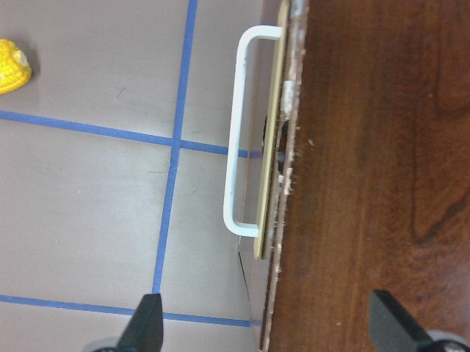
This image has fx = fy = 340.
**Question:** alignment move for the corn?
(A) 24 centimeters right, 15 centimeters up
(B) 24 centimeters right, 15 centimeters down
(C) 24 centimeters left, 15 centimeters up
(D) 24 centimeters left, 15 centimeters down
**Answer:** C

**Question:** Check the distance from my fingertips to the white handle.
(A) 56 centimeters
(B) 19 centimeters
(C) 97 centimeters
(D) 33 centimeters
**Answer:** B

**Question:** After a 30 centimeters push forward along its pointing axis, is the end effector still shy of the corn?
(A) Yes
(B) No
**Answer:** B

